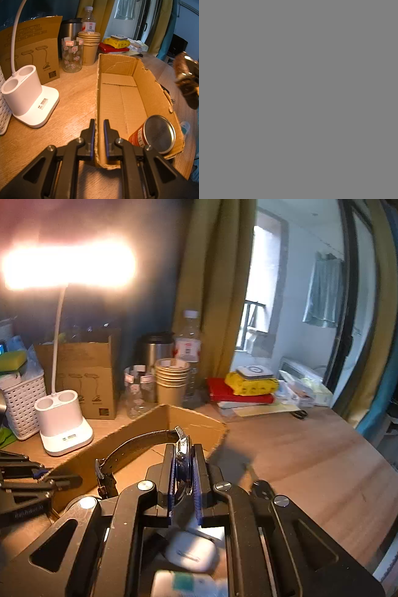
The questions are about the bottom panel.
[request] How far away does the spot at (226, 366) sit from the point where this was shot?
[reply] Around 54.5 centimetres.
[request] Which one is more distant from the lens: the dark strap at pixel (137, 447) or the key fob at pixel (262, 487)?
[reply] I think the key fob.
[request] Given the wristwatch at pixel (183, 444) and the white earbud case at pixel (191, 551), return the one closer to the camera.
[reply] That's the wristwatch.
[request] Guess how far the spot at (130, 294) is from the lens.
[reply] Maybe 35.7 centimetres.
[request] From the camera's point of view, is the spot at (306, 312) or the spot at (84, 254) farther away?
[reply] The spot at (306, 312) is more distant.
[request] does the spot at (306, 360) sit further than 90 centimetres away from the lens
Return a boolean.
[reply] True
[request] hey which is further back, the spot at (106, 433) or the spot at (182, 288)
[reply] The more distant is the spot at (182, 288).
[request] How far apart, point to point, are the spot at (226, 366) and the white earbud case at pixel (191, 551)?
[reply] I'd say 47.4 centimetres.
